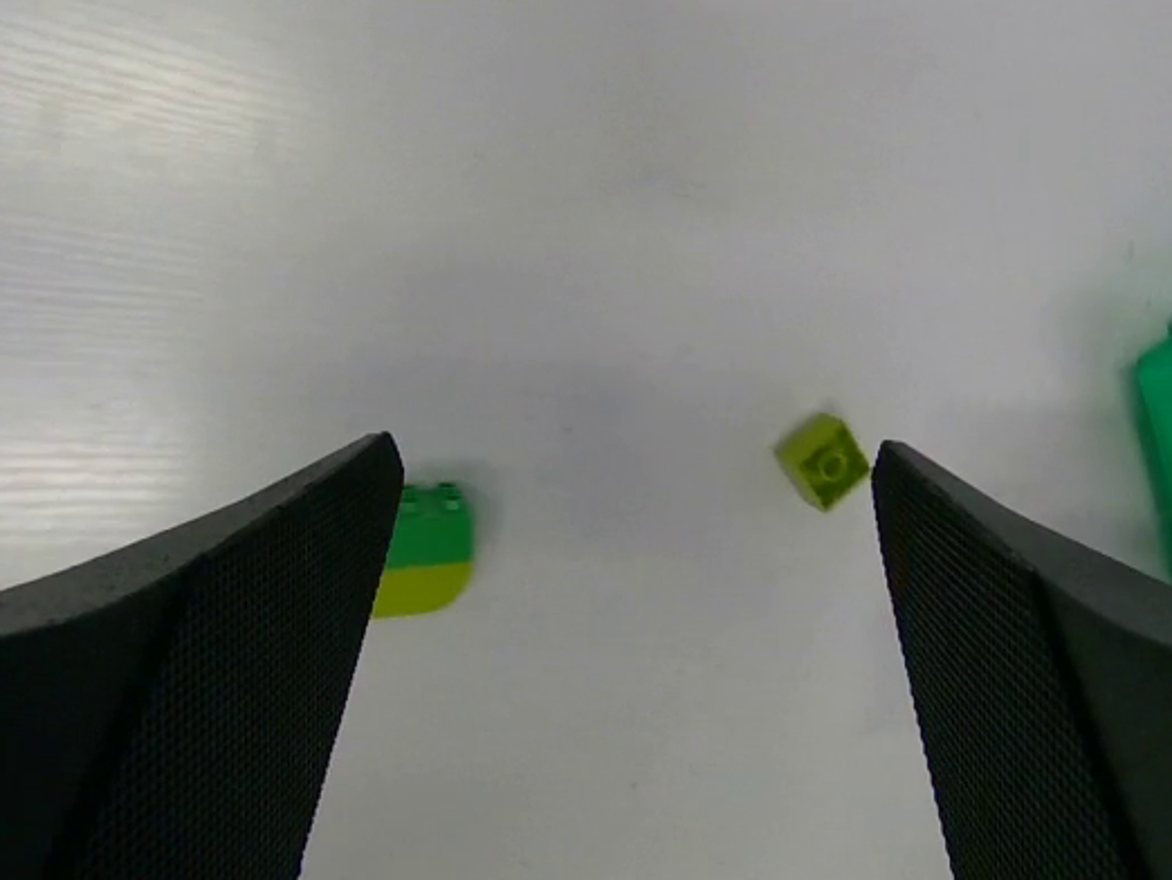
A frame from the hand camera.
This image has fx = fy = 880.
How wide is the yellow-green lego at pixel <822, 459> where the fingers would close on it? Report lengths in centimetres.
Looks like 3.5 cm.
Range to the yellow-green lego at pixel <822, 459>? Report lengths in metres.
0.404 m, roughly.
